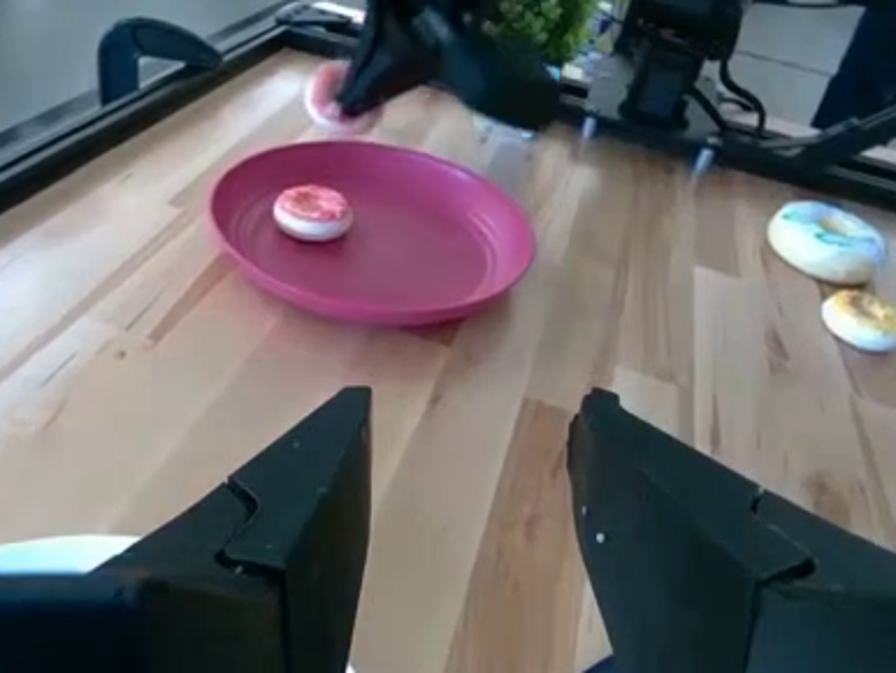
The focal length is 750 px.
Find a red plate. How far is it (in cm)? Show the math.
Position in the image: (435, 254)
Opposite edges: (212, 207), (533, 260)
Size in the image = √((533 − 212)² + (260 − 207)²) = 325 px
Real size ≈ 19.7 cm
Depth = focal length × real size / size in the image = 750 × 19.7 / 325 = 45.5 cm
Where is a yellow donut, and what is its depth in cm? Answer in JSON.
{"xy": [862, 319], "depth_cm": 47.7}
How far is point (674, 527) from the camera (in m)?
0.073
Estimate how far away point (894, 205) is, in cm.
67.2
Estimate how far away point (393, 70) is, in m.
0.431
